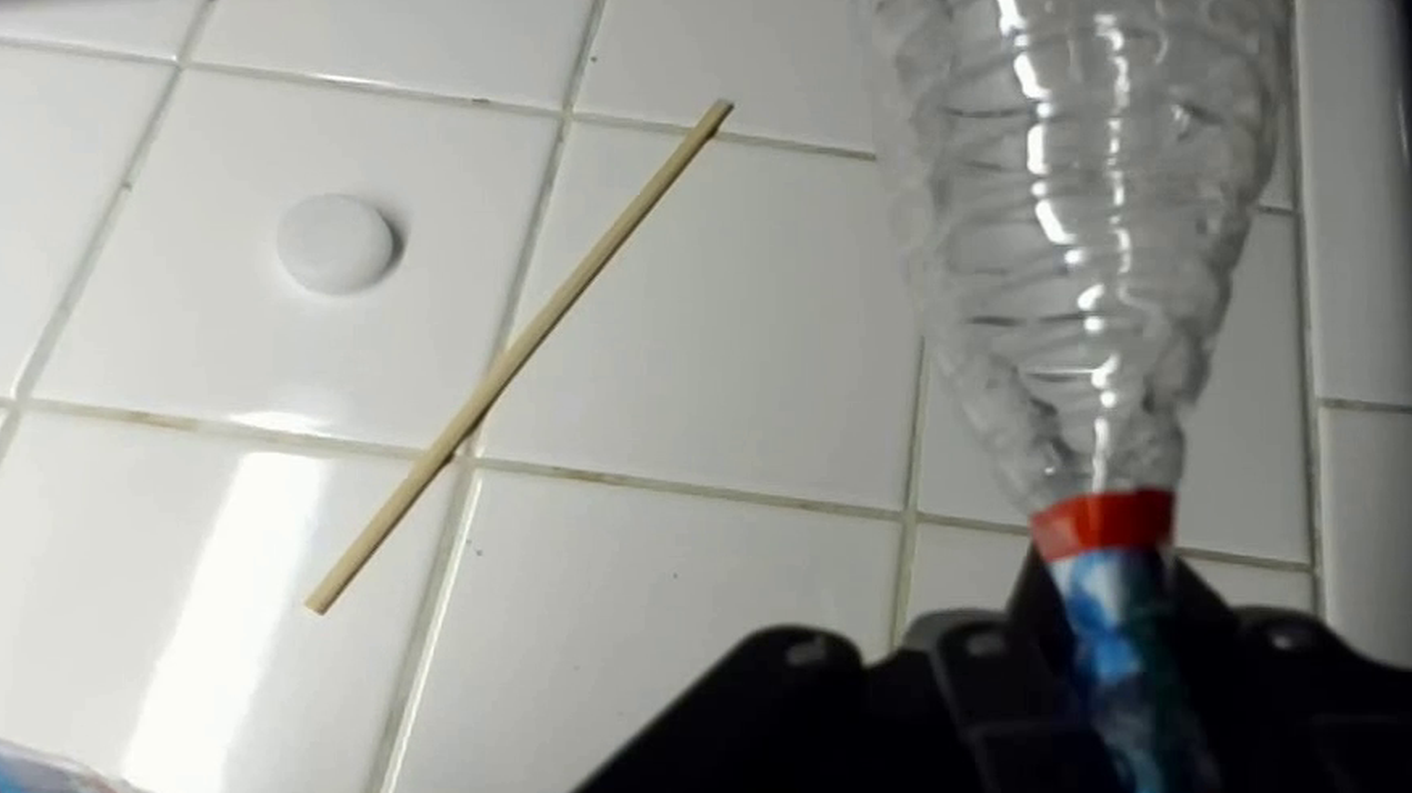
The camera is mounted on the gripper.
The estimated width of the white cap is 3.4 centimeters.
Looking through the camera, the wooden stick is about 31.9 centimeters away.
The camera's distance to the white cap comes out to 33.1 centimeters.
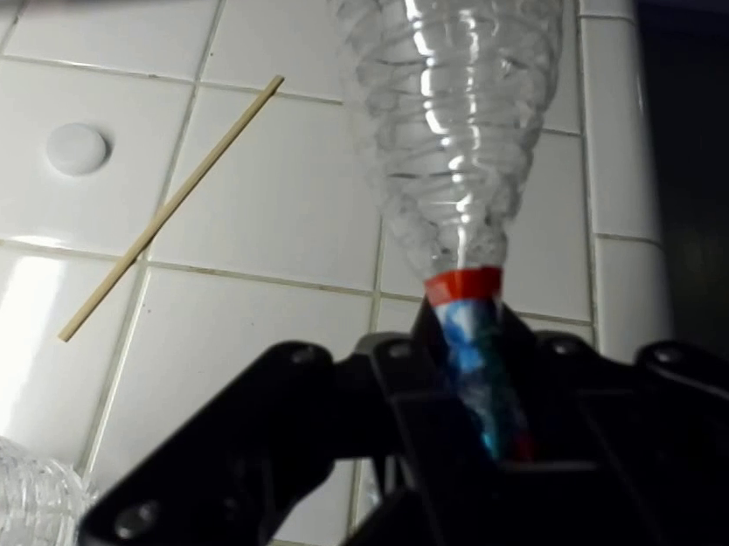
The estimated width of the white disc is 3.2 centimeters.
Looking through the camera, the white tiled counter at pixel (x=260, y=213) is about 33.0 centimeters away.
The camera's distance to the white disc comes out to 34.3 centimeters.
